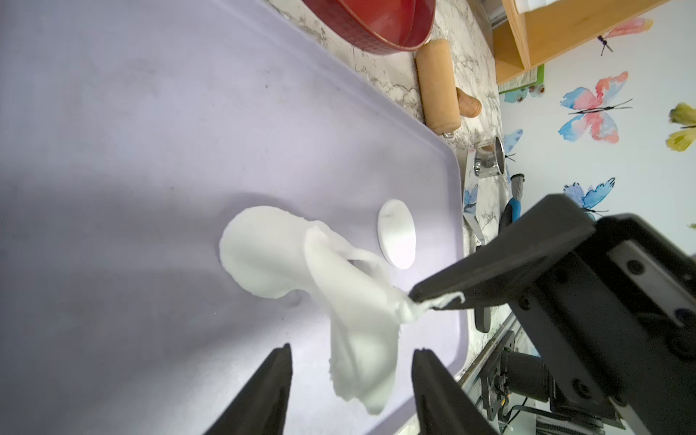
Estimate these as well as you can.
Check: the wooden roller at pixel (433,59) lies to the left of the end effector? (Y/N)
N.
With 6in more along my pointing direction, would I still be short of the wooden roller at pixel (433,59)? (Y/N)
Y.
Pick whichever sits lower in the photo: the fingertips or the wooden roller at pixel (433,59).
The fingertips.
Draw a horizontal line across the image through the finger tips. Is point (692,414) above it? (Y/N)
N.
